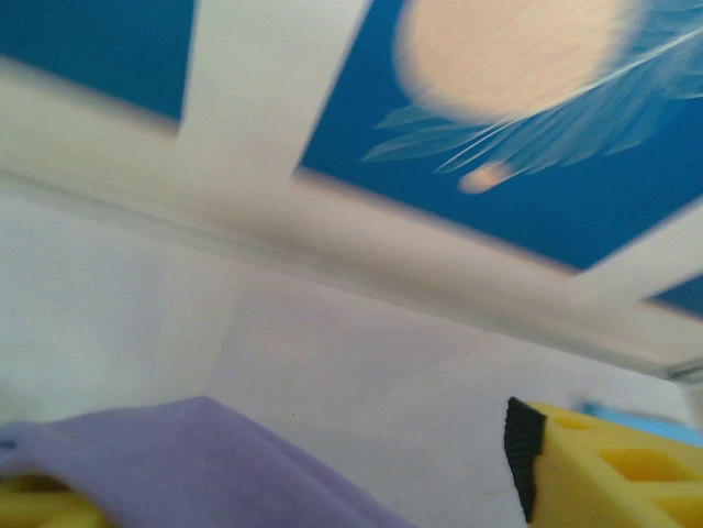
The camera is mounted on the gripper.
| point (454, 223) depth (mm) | 528 |
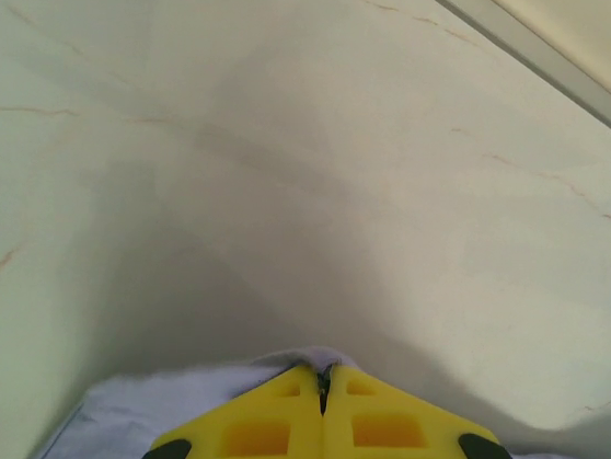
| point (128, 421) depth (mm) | 219 |
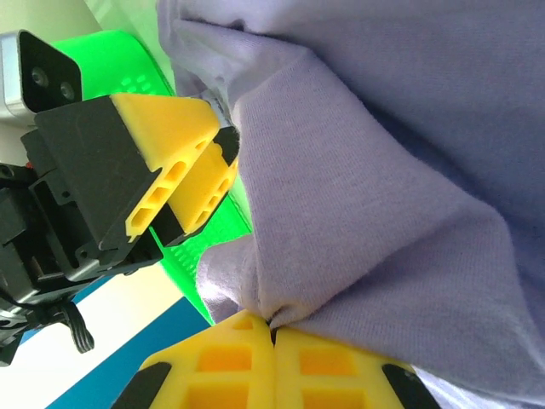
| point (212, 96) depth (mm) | 178 |
